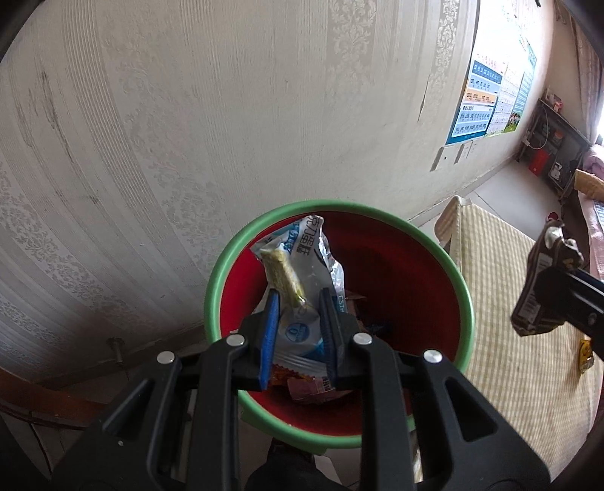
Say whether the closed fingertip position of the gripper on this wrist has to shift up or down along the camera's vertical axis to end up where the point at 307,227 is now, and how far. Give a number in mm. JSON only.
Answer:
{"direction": "up", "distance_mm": 40}

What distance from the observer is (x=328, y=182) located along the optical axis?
42.3cm

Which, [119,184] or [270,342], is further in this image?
[119,184]

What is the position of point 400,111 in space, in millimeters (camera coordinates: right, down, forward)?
(192, -244, 372)

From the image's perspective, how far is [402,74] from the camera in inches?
12.06

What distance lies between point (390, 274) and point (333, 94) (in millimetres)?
263

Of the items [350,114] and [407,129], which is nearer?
[350,114]

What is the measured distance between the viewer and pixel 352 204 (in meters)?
0.256

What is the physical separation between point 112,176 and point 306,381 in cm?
35.9

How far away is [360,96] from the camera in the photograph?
31.0cm

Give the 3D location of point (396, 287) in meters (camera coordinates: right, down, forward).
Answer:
(0.128, 0.066, 0.285)

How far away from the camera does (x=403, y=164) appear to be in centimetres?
51.0

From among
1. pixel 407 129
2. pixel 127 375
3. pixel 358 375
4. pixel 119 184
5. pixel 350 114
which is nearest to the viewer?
pixel 358 375

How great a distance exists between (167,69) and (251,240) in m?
0.205

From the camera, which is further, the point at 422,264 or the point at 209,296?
the point at 422,264

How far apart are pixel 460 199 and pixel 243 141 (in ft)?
1.112

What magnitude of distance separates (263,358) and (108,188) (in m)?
0.283

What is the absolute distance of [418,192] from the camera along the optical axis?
2.204 feet

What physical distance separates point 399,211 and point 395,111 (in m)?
0.383

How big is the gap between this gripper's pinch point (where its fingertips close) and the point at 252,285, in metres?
0.143

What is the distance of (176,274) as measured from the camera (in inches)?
15.03

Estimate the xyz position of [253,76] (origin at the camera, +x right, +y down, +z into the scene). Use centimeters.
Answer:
(-5.4, -18.6, 21.8)

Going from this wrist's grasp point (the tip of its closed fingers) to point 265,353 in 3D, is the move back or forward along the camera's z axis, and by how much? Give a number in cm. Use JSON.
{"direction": "back", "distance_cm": 5.5}

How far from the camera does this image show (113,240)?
0.259 meters

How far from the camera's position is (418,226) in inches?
33.83

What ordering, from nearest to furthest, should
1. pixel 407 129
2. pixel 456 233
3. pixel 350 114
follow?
pixel 456 233 → pixel 350 114 → pixel 407 129

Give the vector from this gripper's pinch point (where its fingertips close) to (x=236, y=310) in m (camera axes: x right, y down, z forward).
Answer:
(-0.066, 0.041, 0.096)
